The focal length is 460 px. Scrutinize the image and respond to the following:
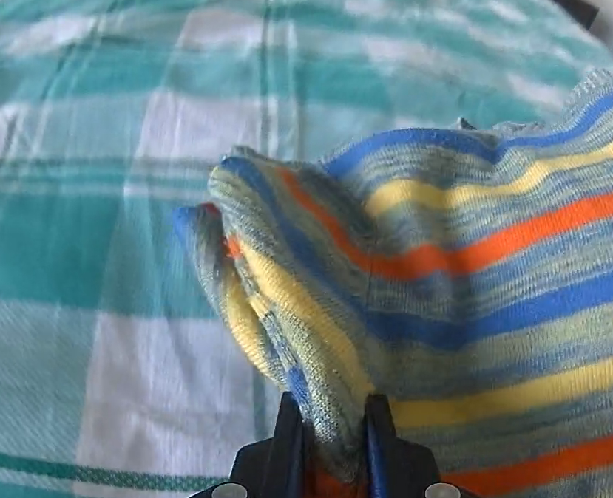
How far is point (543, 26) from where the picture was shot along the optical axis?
72.6cm

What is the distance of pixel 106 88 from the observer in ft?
1.049

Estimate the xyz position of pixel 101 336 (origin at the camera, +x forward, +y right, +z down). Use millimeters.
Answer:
(205, -101, 41)

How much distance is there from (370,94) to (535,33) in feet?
1.724

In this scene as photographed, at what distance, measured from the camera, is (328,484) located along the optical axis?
9.6 cm

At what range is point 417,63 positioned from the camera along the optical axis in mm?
450

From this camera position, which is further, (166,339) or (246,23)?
(246,23)

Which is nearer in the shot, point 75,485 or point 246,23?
point 75,485

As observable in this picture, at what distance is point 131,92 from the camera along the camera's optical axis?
0.321 m

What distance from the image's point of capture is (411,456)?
0.271 ft

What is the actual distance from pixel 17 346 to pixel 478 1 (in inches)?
34.55

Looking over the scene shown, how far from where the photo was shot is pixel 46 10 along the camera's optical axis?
40.3 centimetres

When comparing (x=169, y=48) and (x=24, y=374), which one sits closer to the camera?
(x=24, y=374)

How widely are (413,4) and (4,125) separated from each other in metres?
0.567

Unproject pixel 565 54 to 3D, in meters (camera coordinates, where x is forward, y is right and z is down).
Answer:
(0.645, 0.437, -0.348)

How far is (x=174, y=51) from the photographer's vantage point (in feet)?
1.215

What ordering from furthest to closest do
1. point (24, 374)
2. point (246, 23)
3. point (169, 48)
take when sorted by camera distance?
point (246, 23) → point (169, 48) → point (24, 374)

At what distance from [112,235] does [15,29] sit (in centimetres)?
33.1

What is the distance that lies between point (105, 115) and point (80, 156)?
0.149 ft

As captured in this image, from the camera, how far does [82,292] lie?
0.216 meters

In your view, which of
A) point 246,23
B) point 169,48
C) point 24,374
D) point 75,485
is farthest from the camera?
point 246,23

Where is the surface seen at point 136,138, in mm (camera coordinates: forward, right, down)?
(290, -116, -77)

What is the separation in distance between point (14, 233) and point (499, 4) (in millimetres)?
880
